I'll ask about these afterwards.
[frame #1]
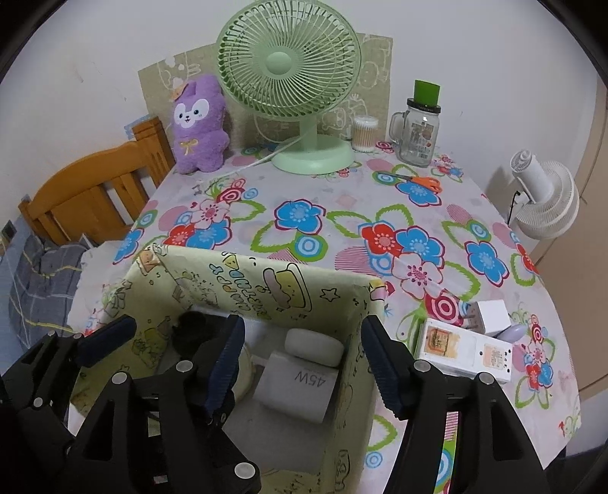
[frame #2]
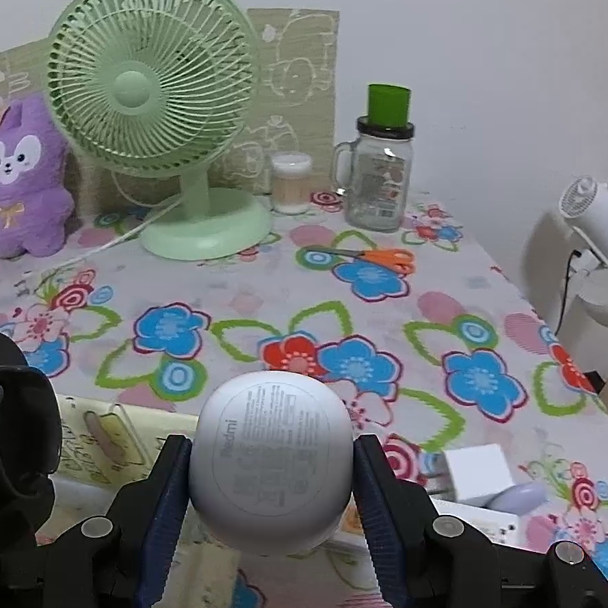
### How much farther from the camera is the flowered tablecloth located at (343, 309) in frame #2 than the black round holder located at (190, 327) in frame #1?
8.1 in.

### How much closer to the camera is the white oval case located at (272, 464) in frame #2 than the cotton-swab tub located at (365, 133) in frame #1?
13.0 in.

